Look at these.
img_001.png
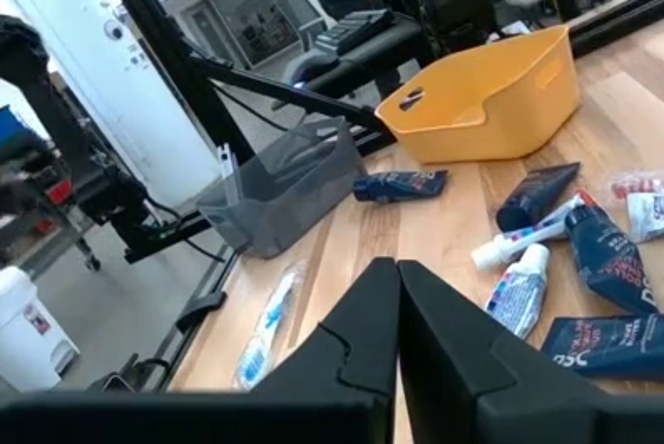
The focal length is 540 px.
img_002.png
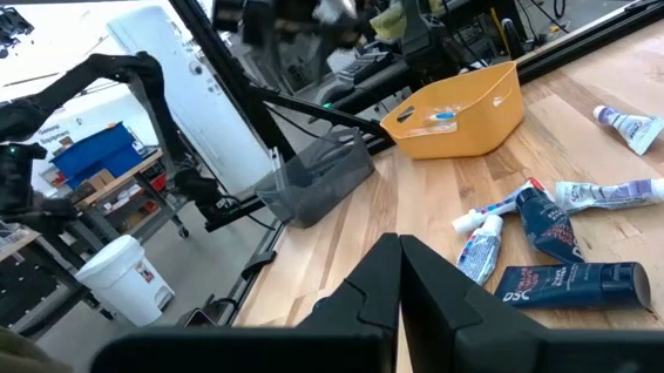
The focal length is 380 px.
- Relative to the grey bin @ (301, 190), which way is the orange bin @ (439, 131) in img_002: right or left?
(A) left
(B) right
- B
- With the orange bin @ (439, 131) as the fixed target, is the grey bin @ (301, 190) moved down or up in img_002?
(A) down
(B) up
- B
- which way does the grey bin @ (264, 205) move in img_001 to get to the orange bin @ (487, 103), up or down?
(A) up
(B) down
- A
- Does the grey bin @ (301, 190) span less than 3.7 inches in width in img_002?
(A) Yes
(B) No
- B
